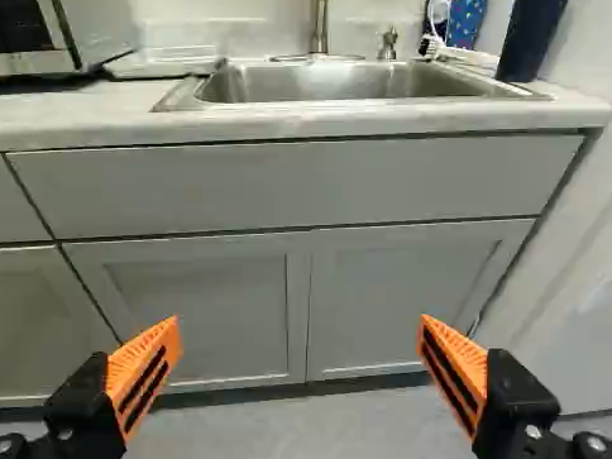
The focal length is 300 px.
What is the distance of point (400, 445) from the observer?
0.78 metres

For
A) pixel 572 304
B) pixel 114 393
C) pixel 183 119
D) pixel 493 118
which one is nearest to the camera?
pixel 114 393

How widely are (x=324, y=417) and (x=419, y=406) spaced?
293 mm

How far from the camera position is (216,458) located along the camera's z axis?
73.4cm

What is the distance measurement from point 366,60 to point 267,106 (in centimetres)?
52.7

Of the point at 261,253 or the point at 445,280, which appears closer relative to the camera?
the point at 261,253

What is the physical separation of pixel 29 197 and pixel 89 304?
21.6 centimetres

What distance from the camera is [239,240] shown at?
1.756 feet

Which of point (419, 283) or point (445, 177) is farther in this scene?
point (419, 283)

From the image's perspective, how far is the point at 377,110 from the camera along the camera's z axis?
46.7 centimetres

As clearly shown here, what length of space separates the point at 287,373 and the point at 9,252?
0.65 metres

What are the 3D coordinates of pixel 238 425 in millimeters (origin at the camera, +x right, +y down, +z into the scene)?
(-194, 562, 807)

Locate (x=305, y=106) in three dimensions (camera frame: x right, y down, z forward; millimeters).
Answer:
(-2, -183, 473)

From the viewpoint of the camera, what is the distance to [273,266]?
1.890 feet

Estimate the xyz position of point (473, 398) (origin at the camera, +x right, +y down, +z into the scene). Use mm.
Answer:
(69, 70, 119)

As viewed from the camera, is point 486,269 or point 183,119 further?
point 486,269

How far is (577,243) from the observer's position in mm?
558

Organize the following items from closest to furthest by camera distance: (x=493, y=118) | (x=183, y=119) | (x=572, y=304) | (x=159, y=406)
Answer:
(x=183, y=119) < (x=493, y=118) < (x=572, y=304) < (x=159, y=406)

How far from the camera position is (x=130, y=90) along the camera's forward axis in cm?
56.6

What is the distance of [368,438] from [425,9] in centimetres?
121.6

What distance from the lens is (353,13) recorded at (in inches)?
36.21

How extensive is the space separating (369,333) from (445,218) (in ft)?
1.10

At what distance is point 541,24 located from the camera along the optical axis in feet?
1.85
